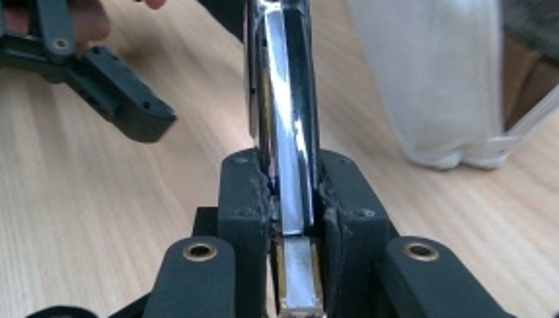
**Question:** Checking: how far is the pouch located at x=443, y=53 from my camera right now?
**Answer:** 14.6 cm.

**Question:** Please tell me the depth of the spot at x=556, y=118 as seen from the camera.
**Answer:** 21.2 cm.

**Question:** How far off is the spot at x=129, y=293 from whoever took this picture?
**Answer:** 15.4 cm.

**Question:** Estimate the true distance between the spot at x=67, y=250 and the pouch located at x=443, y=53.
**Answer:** 16.0 cm.

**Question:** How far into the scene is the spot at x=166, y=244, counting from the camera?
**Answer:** 16.7 cm.

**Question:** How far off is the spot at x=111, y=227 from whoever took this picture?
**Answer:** 17.3 cm.

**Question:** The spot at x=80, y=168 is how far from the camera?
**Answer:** 19.5 cm.

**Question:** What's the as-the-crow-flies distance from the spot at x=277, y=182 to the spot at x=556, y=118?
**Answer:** 18.3 cm.

